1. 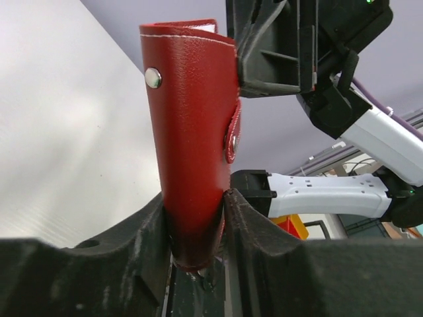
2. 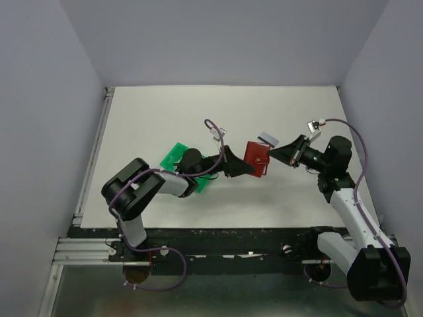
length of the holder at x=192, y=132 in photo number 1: 10.1 cm
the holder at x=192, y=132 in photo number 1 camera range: 9.6 cm
